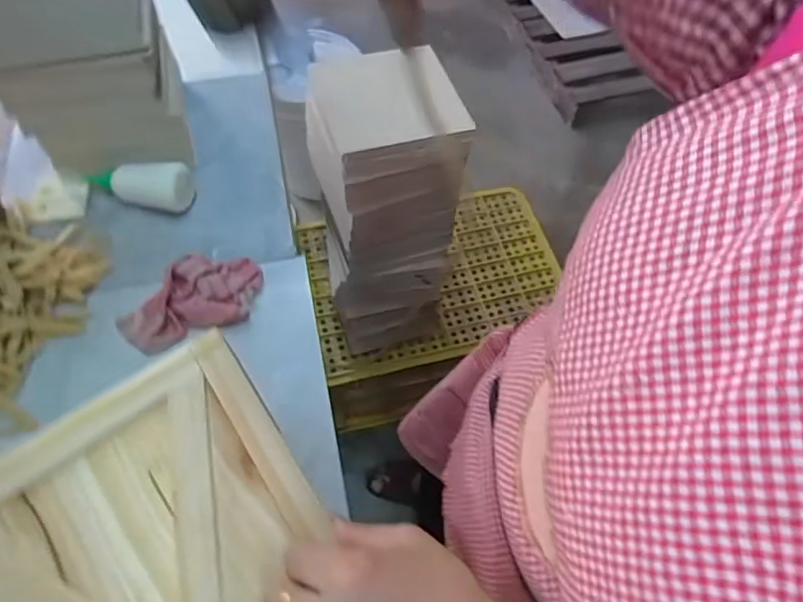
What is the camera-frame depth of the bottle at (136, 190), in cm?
75.9
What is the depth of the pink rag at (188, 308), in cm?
68.0
